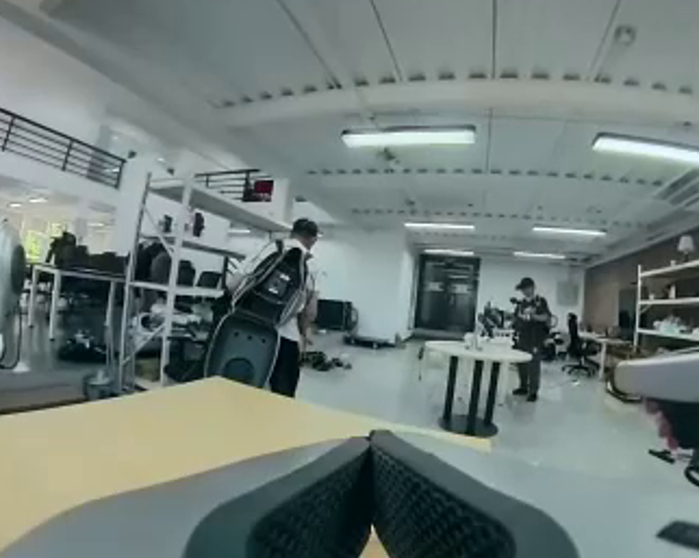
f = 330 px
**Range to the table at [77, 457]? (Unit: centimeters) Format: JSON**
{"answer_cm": 48.4}

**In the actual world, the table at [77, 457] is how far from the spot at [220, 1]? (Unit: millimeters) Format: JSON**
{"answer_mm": 2431}

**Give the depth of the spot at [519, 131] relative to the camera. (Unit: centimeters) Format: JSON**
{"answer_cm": 277.3}

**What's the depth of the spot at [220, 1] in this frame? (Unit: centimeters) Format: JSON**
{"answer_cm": 165.4}

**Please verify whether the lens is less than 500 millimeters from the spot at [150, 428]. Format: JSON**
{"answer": false}

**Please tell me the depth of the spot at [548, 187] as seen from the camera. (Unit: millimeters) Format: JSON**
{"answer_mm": 3915}

